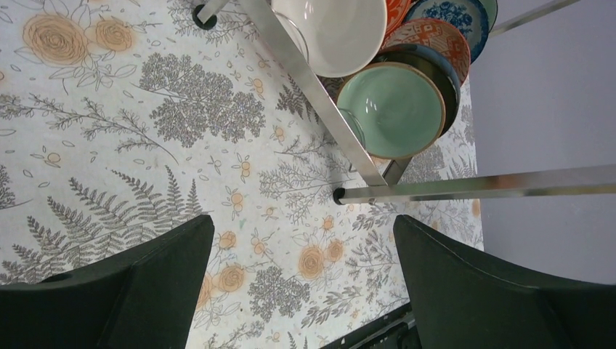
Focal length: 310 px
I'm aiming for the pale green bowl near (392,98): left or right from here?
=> right
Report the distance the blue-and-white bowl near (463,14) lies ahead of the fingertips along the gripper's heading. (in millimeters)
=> 361 millimeters
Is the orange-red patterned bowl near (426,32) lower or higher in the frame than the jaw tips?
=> higher
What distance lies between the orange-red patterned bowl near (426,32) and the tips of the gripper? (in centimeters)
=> 30.7 centimeters
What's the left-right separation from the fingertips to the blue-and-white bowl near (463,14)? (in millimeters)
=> 211 millimeters to the right
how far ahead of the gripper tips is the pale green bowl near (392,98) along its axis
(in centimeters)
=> 20.9 centimeters
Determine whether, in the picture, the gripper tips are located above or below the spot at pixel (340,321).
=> above
